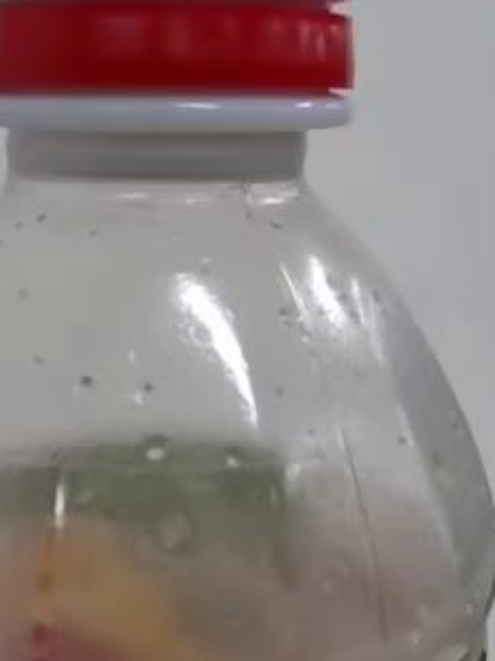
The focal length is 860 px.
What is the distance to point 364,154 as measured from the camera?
0.28 metres

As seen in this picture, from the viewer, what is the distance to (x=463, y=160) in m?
0.33

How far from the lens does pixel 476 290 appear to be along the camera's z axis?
1.158 ft

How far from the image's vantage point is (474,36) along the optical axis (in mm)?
329

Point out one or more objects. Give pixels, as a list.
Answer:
- bottle [158,640]

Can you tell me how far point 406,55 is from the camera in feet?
0.98
